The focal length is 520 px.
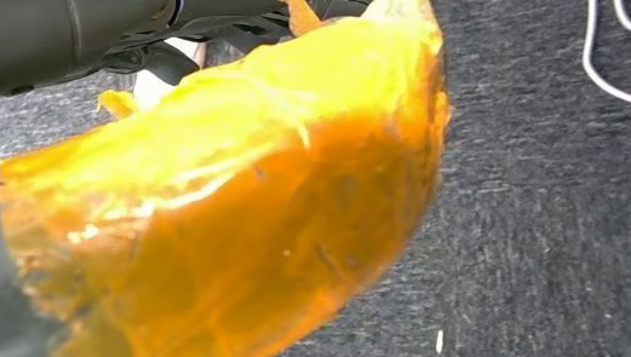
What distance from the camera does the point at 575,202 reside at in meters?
0.682

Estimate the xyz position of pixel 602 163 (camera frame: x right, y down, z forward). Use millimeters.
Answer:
(346, -18, 685)

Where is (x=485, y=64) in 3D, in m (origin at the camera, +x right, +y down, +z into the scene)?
(0.231, -0.158, 0.757)

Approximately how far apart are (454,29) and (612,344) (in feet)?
1.472

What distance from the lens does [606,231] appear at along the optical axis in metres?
0.665

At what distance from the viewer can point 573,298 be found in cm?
65.7

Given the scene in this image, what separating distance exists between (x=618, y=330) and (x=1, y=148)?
1.055 m

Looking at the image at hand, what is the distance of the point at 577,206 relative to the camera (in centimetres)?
68.0

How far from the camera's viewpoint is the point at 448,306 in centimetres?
69.0

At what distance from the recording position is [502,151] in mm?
721

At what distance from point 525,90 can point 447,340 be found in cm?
34.4

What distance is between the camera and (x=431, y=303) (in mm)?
696

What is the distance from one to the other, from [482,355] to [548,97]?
34.1 cm

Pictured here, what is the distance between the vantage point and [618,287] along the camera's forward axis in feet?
2.129

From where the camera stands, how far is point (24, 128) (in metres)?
0.968

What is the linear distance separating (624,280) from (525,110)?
235 millimetres

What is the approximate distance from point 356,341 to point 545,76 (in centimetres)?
43.1

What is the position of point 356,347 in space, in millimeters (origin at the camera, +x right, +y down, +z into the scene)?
(52, 225, 705)
